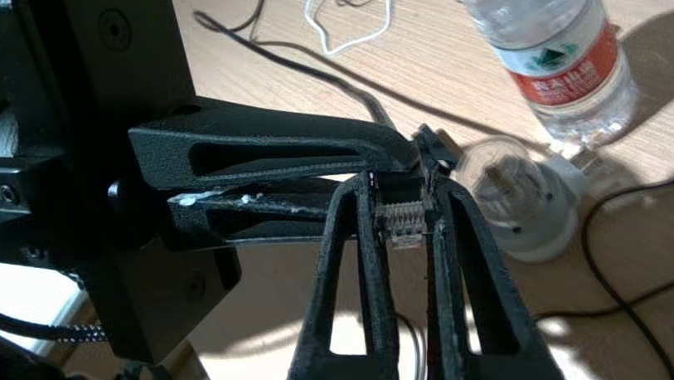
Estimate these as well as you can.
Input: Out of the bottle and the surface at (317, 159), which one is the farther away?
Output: bottle
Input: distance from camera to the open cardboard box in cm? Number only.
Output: not in the image
